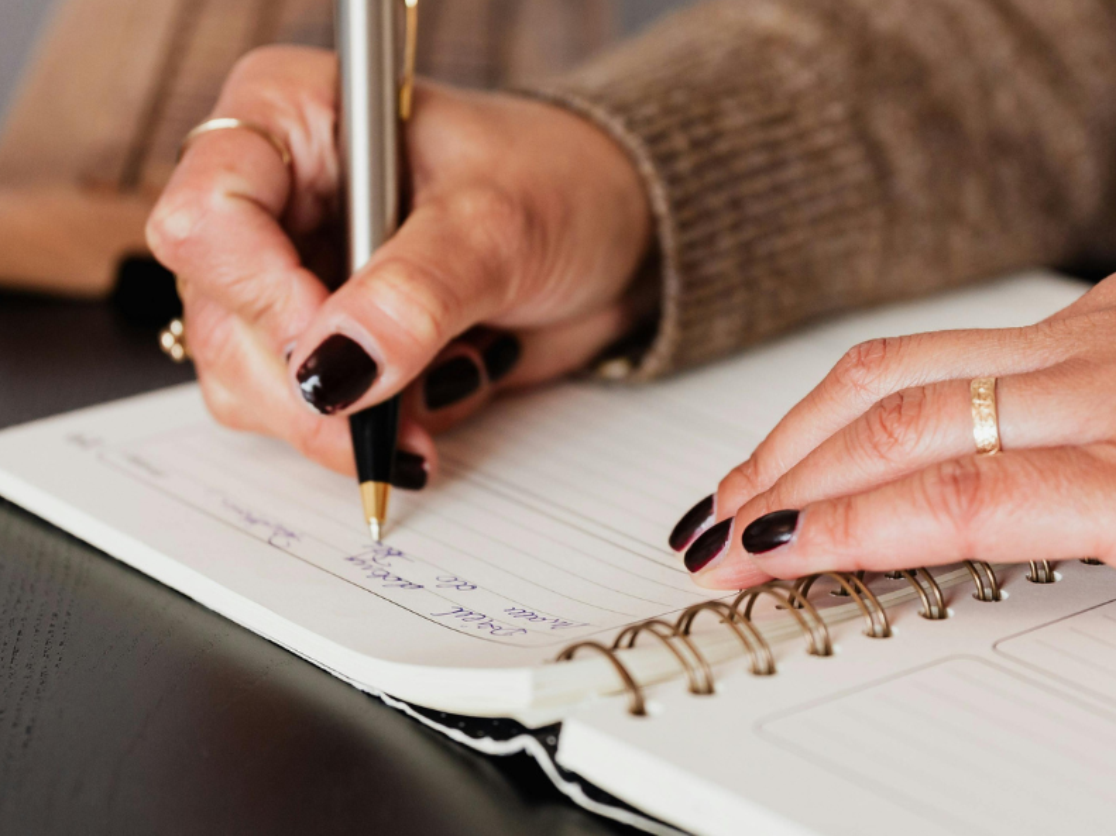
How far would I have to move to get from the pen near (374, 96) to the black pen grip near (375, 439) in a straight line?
Straight line: 6.6 cm.
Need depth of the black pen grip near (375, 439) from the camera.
Roughly 36.0 cm.
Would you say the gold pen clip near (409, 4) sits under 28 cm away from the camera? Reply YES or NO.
NO.
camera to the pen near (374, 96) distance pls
I'd estimate 38.4 cm.
